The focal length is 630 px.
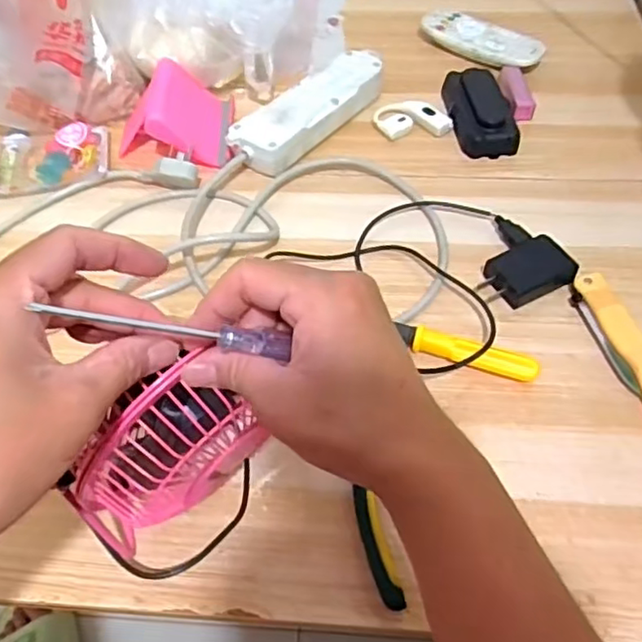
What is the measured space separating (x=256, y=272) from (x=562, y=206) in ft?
1.168

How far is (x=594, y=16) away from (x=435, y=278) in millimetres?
451

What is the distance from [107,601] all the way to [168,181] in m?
0.324

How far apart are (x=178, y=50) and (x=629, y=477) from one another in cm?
50.1

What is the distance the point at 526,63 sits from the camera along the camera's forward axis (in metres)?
0.619

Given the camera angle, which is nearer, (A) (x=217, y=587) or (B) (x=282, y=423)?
(B) (x=282, y=423)

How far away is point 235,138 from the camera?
0.533 m

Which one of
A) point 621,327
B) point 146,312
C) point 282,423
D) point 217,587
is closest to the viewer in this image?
point 282,423

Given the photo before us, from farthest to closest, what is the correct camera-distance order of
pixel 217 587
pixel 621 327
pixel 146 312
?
1. pixel 621 327
2. pixel 217 587
3. pixel 146 312

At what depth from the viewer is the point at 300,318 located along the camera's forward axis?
0.233 metres

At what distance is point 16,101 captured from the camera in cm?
54.9

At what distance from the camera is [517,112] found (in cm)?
58.4

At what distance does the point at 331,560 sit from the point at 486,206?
1.000 feet

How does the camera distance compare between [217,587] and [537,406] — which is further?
[537,406]

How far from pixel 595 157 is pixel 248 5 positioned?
13.25 inches

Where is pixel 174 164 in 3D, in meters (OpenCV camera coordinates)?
(-0.120, -0.129, 0.515)

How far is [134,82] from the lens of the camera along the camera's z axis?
0.585 metres

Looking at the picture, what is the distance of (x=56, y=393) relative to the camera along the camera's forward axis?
0.707 feet

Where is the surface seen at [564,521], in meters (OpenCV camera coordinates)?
(0.141, 0.116, 0.362)

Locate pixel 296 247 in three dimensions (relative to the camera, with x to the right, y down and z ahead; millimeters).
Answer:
(-19, -58, 496)

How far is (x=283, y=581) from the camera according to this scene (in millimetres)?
350

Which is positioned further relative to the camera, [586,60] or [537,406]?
[586,60]

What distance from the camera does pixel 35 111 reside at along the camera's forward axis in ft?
1.839
